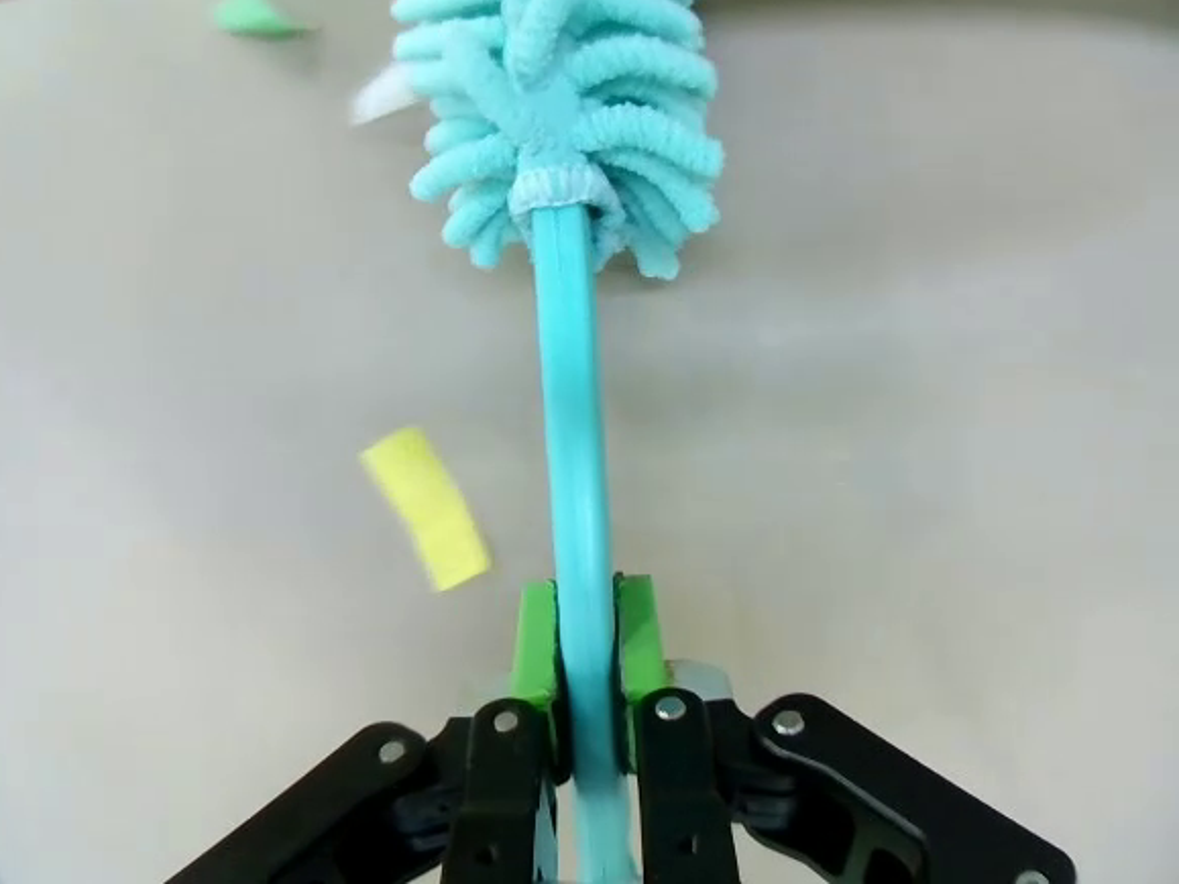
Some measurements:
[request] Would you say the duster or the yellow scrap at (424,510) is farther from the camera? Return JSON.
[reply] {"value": "yellow scrap"}
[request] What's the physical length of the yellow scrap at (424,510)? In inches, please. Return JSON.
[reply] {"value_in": 2}
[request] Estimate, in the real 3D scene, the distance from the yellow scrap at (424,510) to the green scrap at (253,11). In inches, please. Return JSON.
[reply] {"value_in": 8}
